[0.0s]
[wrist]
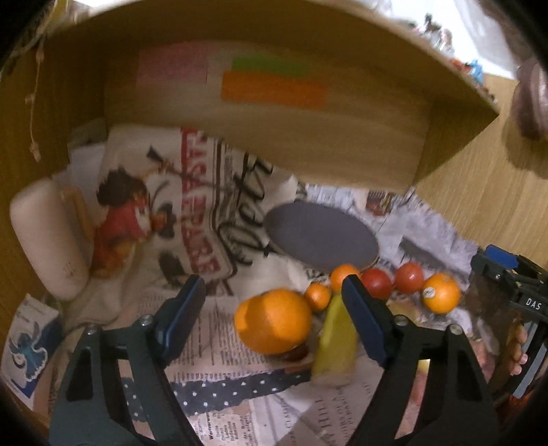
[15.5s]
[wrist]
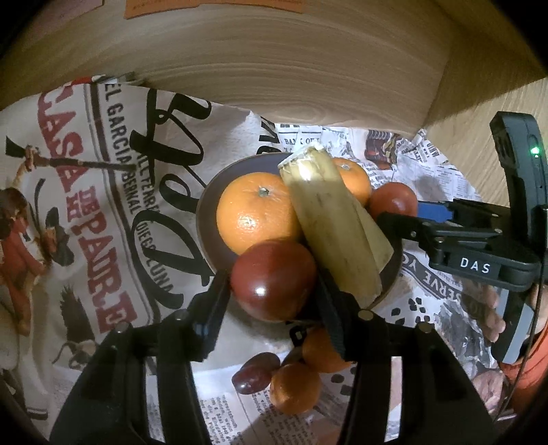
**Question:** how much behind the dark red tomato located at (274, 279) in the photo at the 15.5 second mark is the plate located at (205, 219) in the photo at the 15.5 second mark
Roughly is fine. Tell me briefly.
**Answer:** It's 3 in deeper.

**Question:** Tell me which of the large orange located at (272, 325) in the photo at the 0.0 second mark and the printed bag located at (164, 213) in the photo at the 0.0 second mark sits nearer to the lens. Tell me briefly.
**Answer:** The large orange is the nearer one.

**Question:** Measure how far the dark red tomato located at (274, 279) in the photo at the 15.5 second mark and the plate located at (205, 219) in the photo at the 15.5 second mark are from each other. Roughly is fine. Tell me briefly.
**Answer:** My estimate is 4 in.

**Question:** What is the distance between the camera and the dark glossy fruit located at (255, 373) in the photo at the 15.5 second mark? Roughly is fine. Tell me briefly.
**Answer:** Depth: 4 in.

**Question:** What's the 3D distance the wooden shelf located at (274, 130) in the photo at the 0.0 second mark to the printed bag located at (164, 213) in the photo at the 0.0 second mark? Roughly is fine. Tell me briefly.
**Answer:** That's roughly 10 in.

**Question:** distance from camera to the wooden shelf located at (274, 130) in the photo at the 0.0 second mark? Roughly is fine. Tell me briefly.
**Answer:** It's 15 in away.

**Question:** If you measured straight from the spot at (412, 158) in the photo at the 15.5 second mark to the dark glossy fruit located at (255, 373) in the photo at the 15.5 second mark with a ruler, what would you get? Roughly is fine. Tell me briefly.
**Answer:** It comes to 18 in.

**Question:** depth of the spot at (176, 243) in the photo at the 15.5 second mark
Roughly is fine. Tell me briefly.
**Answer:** Maybe 7 in.

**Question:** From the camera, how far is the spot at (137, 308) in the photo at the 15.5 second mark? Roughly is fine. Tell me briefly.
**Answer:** Roughly 5 in from the viewpoint.

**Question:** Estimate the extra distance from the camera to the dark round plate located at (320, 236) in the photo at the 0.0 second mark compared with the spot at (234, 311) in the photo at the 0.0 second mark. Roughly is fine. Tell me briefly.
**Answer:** 5 in.

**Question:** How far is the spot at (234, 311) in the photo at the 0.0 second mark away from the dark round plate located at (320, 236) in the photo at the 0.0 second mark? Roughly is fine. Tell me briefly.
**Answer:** Best guess: 8 in.

